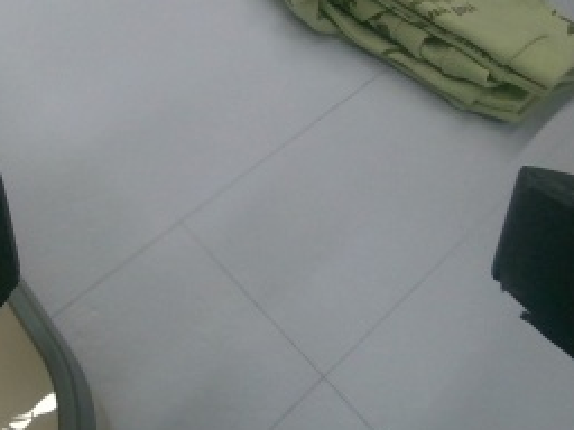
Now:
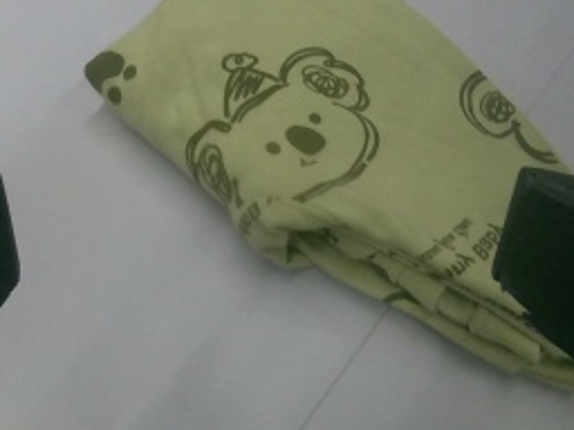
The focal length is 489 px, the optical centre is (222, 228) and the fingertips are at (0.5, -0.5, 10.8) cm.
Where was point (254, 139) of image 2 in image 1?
out of view
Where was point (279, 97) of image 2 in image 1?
out of view
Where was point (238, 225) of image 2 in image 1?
out of view
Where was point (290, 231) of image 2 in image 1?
out of view
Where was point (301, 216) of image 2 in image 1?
out of view
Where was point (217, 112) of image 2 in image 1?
out of view
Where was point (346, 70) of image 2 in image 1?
out of view
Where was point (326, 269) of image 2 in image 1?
[344, 32]
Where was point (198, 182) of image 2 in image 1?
out of view
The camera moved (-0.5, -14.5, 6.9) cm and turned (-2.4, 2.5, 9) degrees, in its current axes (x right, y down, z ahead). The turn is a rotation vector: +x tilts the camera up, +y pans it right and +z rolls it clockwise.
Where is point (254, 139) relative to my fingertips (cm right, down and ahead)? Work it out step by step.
Match in image 1: out of view, so can't triangulate
Estimated depth ≈ 19.2 cm
Right of the camera = (x − centre x) × depth / focal length = (254 − 222) × 19.2 / 489 = 1.3 cm
Down from the camera = (y − centre y) × depth / focal length = (139 − 228) × 19.2 / 489 = -3.5 cm
From the fingertips = (right, down, depth) − fingertips = (1.3, -3.5, 19.2) − (0.5, -0.5, 10.8) = (0.8, -3.0, 8.4) cm
Between the fingers? no
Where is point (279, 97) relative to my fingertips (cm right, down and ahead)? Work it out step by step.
Match in image 1: out of view, so can't triangulate
Estimated depth ≈ 20.1 cm
Right of the camera = (x − centre x) × depth / focal length = (279 − 222) × 20.1 / 489 = 2.3 cm
Down from the camera = (y − centre y) × depth / focal length = (97 − 228) × 20.1 / 489 = -5.4 cm
From the fingertips = (right, down, depth) − fingertips = (2.3, -5.4, 20.1) − (0.5, -0.5, 10.8) = (1.8, -4.9, 9.3) cm
Between the fingers? no
